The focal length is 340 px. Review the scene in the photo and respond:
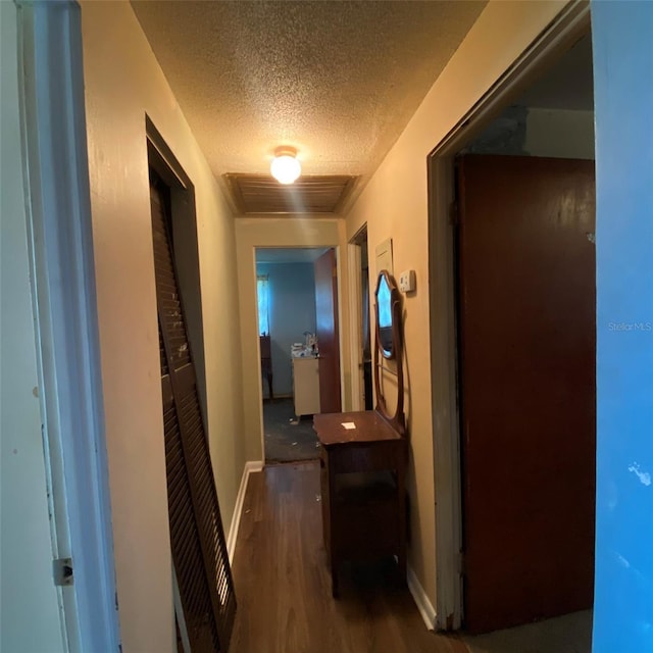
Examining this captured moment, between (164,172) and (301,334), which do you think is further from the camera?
(301,334)

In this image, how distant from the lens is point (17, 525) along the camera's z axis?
613 millimetres

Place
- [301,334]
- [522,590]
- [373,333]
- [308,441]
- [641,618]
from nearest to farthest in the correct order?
[641,618], [522,590], [373,333], [308,441], [301,334]

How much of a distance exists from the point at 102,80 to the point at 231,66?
22.3 inches

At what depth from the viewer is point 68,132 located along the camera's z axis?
0.60 m

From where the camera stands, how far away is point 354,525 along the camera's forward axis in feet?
5.75

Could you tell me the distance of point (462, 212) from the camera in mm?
1404

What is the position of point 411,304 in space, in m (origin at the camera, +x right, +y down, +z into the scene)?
(0.41, -0.11, 1.66)

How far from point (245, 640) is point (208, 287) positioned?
1.64 metres

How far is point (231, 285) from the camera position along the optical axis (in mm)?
2715

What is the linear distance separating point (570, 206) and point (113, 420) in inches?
70.9

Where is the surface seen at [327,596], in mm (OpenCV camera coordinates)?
(3, 1361, 1738)

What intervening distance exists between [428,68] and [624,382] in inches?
49.1

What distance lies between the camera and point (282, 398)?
5676 millimetres

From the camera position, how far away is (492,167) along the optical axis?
4.63 feet

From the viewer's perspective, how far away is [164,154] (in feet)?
4.20

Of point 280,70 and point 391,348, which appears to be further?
point 391,348

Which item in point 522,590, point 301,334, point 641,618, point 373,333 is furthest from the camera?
point 301,334

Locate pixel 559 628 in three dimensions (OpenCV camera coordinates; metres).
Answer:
(1.02, 1.32, 1.51)

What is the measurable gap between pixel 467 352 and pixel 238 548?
182 cm

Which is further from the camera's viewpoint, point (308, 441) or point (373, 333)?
point (308, 441)

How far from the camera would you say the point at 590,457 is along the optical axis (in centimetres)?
153

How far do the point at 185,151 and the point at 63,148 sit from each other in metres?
1.00
